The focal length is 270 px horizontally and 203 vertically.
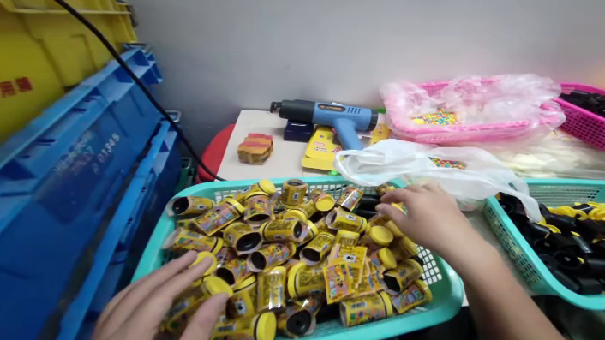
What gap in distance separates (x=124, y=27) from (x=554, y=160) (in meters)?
0.882

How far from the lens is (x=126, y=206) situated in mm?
526

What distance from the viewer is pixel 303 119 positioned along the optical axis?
0.615m

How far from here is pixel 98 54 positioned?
1.536 feet

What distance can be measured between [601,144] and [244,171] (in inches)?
30.74

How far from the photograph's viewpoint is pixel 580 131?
49.6 centimetres

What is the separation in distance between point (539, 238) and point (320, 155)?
1.446 ft

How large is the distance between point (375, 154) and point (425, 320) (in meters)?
0.294

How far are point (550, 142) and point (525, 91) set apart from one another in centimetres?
17.0

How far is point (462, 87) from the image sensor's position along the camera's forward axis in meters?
0.616

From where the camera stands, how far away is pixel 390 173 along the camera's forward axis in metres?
0.447

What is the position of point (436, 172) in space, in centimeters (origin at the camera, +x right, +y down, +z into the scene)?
(20.4, 0.6, 38.3)

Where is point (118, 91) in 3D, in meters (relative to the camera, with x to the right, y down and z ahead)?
(-0.288, -0.174, 0.491)

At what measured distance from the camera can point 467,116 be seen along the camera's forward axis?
618 mm

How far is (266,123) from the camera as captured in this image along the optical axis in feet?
2.323

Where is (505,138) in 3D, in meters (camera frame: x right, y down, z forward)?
(0.436, -0.088, 0.496)

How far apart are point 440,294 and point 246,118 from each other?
63.7cm

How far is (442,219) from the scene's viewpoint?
0.269m
